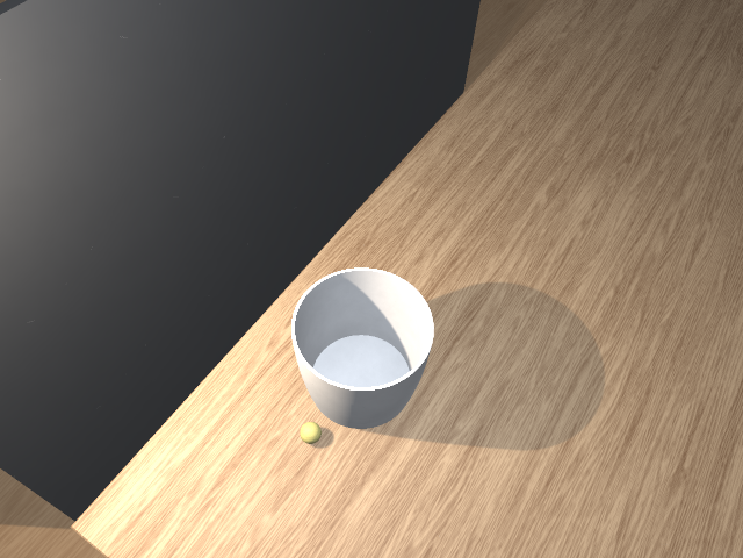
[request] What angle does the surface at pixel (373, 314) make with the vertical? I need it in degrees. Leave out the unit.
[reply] 7
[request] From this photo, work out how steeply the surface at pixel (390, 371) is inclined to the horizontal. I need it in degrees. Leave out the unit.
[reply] 0
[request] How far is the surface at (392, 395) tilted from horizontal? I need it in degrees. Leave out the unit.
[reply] 87
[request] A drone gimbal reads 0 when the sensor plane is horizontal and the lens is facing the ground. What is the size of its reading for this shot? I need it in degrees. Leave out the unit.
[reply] 36
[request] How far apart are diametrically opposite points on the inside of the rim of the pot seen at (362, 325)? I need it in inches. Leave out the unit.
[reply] 7.1
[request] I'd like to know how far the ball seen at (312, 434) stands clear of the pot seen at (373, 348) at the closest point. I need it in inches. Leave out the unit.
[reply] 0.7
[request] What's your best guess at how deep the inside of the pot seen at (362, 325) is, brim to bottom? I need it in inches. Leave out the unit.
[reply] 6.1
